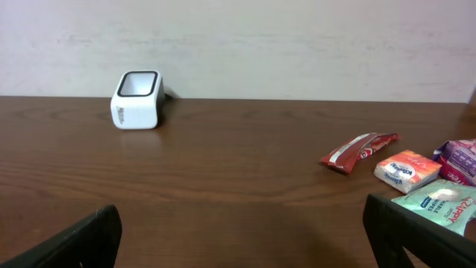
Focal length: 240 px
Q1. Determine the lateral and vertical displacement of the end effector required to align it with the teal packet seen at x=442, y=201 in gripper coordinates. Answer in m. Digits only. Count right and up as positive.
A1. (0.236, -0.114)

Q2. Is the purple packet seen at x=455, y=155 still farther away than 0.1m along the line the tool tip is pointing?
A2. yes

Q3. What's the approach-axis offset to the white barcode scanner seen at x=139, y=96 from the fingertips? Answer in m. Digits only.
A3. 0.379

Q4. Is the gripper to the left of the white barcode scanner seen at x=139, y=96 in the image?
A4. no

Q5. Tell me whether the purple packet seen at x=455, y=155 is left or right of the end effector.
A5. right

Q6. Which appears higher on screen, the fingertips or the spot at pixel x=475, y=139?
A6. the spot at pixel x=475, y=139

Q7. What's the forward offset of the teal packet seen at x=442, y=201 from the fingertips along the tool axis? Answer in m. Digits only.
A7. 0.147

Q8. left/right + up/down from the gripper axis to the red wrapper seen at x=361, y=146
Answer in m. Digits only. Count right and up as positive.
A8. (0.199, -0.108)

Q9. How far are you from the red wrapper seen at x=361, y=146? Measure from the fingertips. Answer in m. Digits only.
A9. 0.354

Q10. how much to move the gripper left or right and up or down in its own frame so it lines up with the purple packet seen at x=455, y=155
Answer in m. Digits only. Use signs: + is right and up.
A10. (0.308, -0.097)

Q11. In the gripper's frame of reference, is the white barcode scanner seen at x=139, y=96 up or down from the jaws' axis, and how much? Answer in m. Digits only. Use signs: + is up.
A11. -0.057

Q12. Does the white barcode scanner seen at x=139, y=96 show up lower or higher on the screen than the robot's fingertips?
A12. higher

